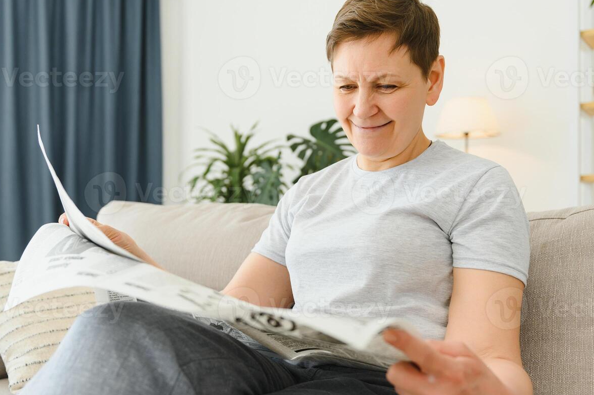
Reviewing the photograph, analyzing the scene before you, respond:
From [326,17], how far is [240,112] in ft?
2.47

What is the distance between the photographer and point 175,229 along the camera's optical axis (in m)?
1.63

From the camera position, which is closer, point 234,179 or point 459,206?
point 459,206

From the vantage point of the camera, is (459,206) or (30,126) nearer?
(459,206)

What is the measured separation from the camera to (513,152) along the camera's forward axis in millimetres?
2818

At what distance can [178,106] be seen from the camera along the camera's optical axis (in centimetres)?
385

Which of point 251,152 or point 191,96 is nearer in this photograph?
point 251,152

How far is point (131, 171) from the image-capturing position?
3.56 metres

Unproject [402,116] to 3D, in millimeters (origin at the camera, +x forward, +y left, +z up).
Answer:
(996, -175, 135)

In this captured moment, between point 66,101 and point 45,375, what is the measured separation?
113 inches

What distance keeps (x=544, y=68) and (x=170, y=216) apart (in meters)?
1.90

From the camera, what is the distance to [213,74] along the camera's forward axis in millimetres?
3686

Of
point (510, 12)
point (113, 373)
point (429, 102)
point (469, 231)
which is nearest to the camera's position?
point (113, 373)

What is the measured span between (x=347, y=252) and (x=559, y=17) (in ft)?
7.21

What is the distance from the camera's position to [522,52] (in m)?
2.77

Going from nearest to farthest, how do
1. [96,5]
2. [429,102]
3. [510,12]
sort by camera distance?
[429,102] < [510,12] < [96,5]

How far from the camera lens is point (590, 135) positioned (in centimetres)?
251

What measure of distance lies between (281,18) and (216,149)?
857 millimetres

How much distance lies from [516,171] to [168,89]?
86.3 inches

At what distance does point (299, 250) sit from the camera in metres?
1.05

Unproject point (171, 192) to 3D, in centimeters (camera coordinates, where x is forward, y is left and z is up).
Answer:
(380, 81, 3)

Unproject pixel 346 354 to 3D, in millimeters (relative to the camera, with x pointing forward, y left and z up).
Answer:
(788, -66, -209)

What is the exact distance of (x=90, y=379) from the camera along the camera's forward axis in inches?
24.4
